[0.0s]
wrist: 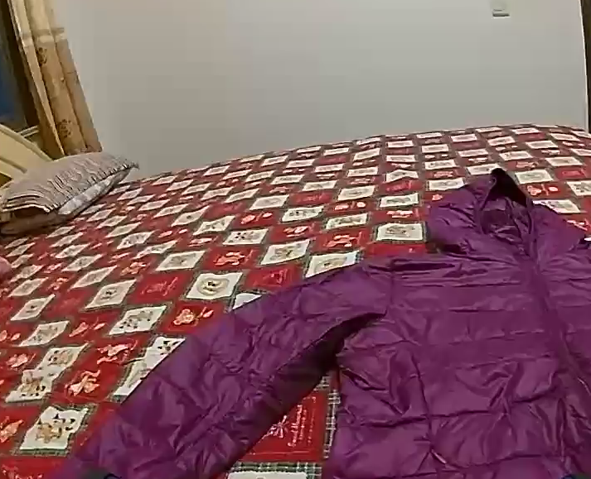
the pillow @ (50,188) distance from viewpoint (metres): 1.44
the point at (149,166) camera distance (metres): 2.61
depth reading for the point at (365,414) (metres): 0.42
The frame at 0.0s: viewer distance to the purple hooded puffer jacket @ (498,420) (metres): 0.37
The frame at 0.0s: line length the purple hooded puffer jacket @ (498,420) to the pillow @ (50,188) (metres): 1.44
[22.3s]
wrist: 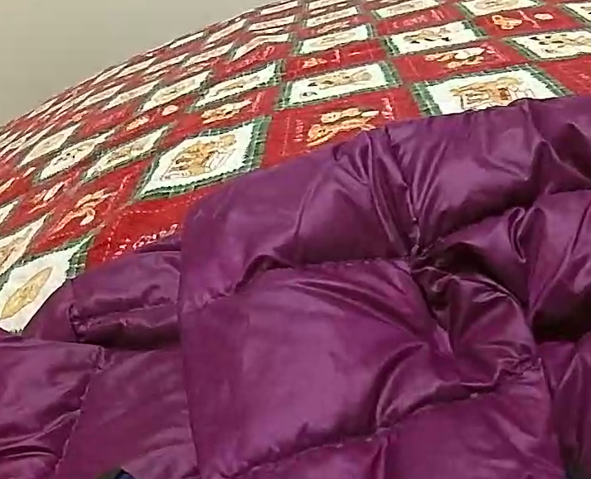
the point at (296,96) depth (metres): 0.39
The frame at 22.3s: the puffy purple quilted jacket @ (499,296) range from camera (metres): 0.12
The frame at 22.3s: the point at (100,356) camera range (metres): 0.16
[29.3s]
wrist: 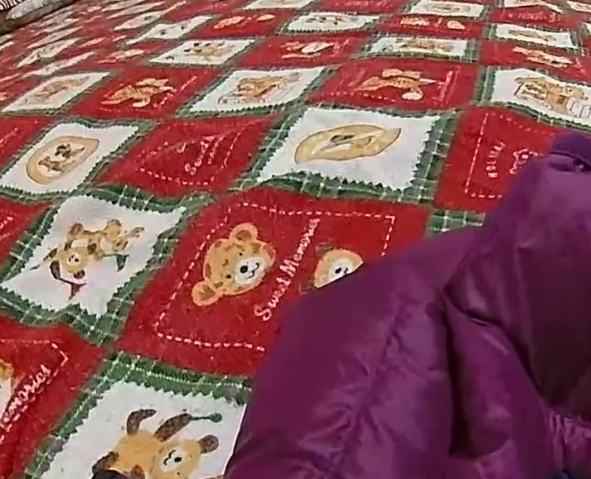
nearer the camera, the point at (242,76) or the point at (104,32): point at (242,76)
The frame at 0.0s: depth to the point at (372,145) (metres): 1.54
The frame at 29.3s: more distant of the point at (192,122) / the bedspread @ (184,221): point at (192,122)
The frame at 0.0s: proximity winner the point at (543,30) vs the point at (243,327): point at (243,327)
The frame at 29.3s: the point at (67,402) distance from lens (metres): 0.15
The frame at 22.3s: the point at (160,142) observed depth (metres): 0.40
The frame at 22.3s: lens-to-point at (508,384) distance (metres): 0.10
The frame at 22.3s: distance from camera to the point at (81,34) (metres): 1.81
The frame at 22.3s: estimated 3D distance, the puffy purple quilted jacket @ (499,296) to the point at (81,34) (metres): 2.10
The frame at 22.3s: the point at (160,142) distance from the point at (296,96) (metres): 0.12
